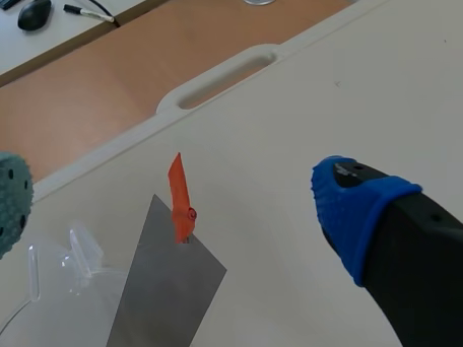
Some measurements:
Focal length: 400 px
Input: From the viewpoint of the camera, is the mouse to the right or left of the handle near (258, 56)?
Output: Left.
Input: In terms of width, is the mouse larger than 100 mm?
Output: No.
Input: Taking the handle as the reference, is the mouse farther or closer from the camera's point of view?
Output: Farther.
